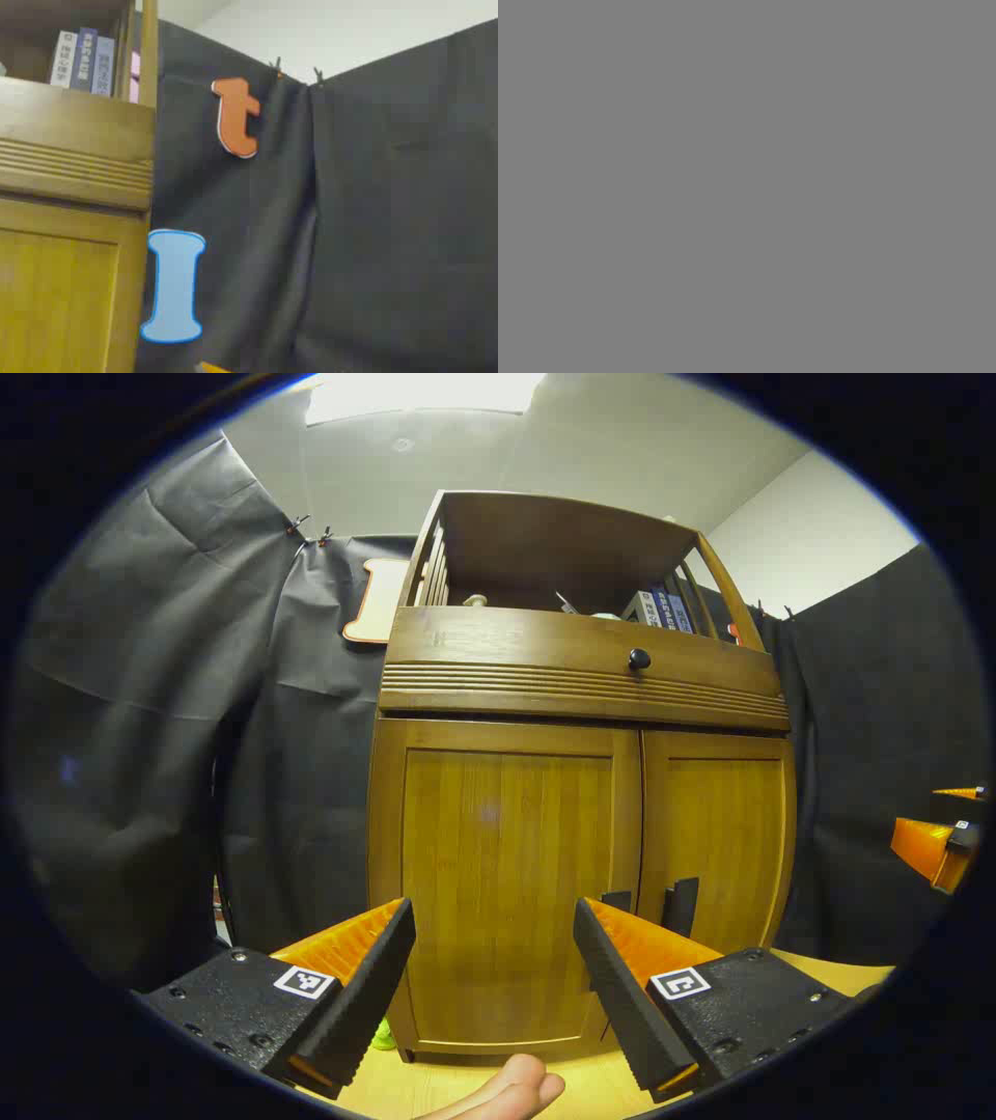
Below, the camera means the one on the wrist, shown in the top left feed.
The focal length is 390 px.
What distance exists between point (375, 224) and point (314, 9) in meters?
1.166

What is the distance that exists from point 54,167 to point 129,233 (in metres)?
0.115

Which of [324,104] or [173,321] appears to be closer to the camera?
[173,321]

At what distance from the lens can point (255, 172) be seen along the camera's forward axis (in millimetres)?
1183

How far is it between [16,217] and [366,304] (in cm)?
82.6

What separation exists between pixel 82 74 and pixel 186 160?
0.477m

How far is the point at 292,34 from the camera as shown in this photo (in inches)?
63.25

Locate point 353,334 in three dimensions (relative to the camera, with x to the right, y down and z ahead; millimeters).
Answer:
(292, 390, 858)

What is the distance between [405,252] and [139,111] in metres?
0.738

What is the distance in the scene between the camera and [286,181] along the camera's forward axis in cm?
118.2

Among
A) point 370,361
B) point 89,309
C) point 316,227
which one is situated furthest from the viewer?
point 316,227

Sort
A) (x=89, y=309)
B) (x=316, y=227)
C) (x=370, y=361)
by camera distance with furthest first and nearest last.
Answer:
(x=316, y=227) → (x=370, y=361) → (x=89, y=309)

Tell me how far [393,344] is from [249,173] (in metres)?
0.696

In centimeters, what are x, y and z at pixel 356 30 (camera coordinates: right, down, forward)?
(48.4, -67.5, 135.1)

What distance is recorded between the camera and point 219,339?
0.955 meters

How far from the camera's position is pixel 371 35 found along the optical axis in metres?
1.285

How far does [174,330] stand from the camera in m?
0.912

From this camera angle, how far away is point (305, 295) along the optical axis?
1014 millimetres

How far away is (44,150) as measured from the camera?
356 mm

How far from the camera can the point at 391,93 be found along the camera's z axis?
1.101 m

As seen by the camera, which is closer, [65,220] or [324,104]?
[65,220]

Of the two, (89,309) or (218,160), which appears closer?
(89,309)

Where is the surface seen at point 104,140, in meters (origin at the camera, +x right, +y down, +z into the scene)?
(-0.162, -0.062, 0.405)
